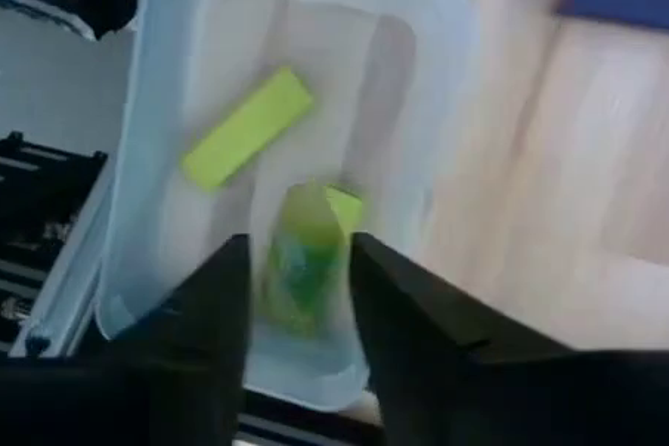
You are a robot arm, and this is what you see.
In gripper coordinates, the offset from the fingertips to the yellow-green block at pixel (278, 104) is 4mm to the left, 4mm up and 143mm forward.
